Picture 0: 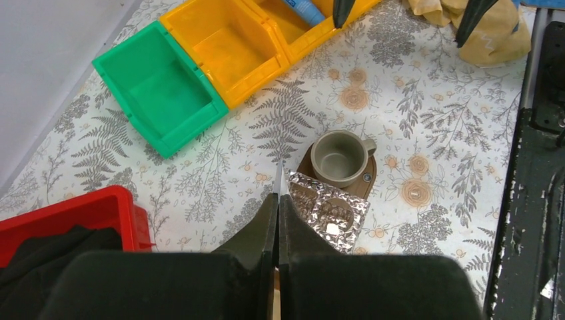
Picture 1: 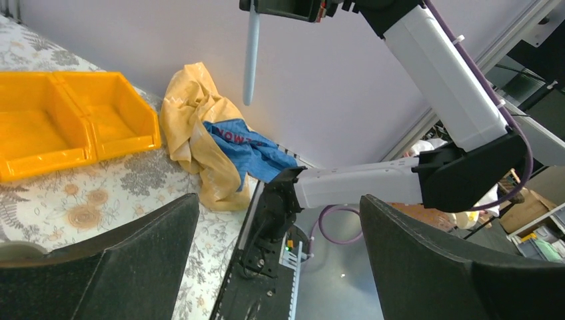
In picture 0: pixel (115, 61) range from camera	44 cm
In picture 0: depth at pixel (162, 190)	43 cm
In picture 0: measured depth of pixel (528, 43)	45 cm
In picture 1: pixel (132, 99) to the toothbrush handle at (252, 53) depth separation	30 cm
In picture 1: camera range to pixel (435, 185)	37 cm
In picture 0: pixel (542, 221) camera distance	37 cm
